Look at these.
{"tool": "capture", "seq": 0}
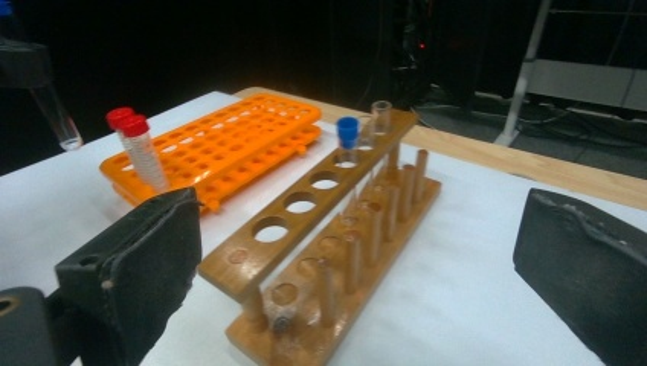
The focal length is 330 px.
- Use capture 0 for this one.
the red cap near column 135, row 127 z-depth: 26.3 cm
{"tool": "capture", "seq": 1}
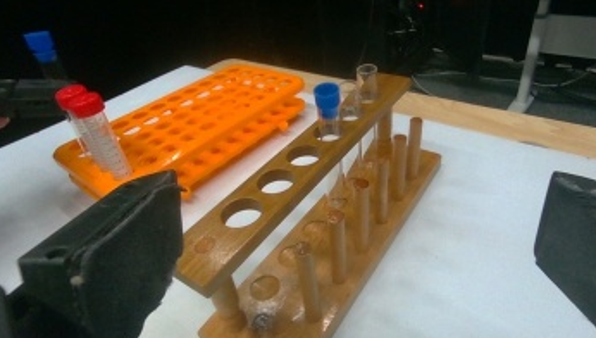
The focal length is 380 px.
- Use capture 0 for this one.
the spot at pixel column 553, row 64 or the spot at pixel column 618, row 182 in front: The spot at pixel column 618, row 182
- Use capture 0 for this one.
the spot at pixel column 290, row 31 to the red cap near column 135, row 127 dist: 151.3 cm
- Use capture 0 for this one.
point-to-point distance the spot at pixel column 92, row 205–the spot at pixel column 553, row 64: 168.6 cm
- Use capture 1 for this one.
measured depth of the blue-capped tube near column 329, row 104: 22.9 cm
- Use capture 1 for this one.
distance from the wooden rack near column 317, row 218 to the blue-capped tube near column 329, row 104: 10.1 cm
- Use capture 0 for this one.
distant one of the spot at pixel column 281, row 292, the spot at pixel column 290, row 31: The spot at pixel column 290, row 31
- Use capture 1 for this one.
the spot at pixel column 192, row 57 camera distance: 142.1 cm
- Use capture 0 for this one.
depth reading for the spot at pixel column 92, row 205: 37.7 cm
